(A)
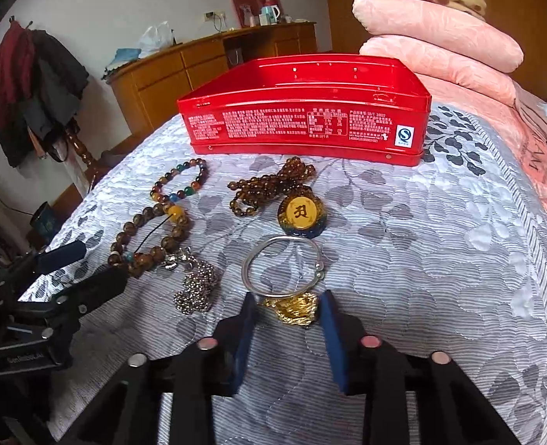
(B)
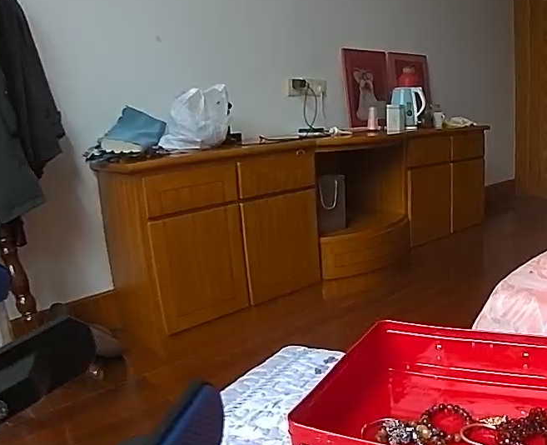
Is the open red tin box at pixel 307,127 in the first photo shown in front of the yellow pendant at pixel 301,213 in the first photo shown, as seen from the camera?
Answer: No.
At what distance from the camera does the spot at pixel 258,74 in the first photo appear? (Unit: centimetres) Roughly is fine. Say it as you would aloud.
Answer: Thirty-seven centimetres.
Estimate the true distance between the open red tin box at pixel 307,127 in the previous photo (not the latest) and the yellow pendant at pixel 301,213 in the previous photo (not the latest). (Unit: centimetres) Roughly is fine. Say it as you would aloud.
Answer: Nine centimetres.
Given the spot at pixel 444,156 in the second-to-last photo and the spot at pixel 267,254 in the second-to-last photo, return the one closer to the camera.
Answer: The spot at pixel 267,254 in the second-to-last photo.
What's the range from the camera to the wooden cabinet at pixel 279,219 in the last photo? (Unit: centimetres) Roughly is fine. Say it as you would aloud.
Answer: Two hundred five centimetres.
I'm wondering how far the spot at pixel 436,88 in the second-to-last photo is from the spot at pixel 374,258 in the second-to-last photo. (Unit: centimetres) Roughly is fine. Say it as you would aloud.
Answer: Seventy-four centimetres.
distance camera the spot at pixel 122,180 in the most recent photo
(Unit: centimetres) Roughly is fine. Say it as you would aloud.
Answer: One hundred eighty centimetres.
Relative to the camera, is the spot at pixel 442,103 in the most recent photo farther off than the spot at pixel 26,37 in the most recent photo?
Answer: Yes.
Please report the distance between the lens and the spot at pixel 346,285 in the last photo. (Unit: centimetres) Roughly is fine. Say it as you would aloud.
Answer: Two hundred twenty-three centimetres.
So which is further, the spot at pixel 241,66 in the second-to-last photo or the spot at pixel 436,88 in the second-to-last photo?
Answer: The spot at pixel 436,88 in the second-to-last photo.
